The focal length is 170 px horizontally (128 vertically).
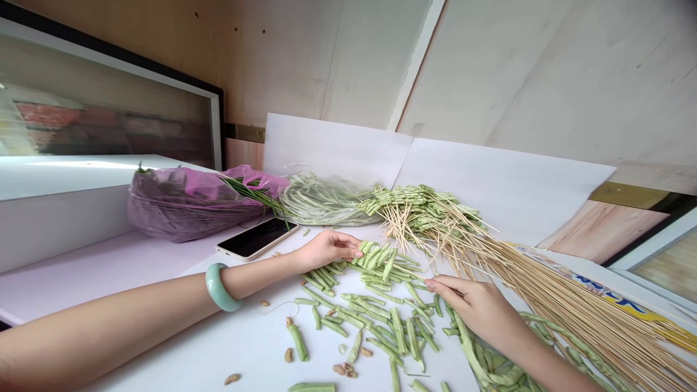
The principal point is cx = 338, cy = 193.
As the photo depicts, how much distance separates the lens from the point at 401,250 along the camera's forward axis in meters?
0.386

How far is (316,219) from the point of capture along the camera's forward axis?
438 mm

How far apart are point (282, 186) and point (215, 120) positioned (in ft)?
1.455

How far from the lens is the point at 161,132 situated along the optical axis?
1.726 feet

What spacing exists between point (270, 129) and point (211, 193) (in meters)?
0.442

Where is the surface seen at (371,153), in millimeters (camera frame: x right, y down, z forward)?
(113, -182, 581)

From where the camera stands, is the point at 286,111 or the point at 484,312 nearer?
the point at 484,312

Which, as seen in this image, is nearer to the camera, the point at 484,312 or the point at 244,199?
the point at 484,312

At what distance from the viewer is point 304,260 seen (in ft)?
0.795

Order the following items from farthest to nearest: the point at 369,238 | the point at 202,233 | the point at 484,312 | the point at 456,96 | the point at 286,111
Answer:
the point at 286,111
the point at 456,96
the point at 369,238
the point at 202,233
the point at 484,312

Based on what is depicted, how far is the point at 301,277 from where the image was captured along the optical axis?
27.4cm

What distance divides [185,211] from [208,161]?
1.668 feet

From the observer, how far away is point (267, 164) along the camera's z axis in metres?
0.669

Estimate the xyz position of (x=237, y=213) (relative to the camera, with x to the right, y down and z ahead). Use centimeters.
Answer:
(-21.4, 5.6, 35.9)

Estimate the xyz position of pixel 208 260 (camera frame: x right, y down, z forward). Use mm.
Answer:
(-218, 149, 283)

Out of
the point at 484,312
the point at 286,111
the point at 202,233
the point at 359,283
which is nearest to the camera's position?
the point at 484,312

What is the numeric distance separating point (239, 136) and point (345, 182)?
1.780ft

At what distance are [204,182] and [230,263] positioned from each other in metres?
0.180

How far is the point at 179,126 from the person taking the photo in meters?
0.561

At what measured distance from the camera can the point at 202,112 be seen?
0.576m

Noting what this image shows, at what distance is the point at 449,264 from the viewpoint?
379 mm

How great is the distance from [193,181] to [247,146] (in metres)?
0.503
